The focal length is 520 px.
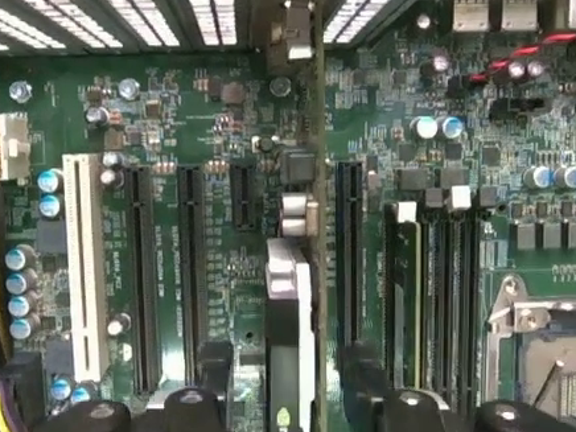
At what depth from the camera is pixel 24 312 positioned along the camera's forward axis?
19.7 cm

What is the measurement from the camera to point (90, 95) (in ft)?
0.64

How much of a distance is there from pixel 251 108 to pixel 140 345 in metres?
0.10

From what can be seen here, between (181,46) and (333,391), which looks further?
(333,391)

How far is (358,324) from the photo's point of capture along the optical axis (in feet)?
0.70

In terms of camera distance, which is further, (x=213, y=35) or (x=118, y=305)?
(x=118, y=305)

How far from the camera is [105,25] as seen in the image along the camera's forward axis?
5.94 inches

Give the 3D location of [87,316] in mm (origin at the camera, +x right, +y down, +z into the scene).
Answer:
(-76, 38, 195)

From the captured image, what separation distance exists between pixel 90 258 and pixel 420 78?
0.476 feet

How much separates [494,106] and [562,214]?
53mm

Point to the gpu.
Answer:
(289,363)

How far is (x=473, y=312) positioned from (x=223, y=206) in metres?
0.11

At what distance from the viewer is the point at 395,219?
198mm

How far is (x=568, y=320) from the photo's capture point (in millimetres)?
220

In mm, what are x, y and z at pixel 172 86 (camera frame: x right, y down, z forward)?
(-45, -50, 198)

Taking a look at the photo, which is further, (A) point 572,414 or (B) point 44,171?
(A) point 572,414

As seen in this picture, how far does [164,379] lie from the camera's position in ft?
0.69

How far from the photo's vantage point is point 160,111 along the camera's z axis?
0.20 m
